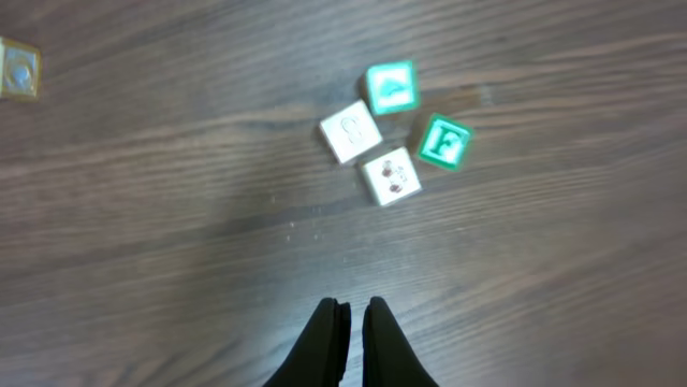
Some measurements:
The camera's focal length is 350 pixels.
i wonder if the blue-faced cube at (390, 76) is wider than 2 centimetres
Yes
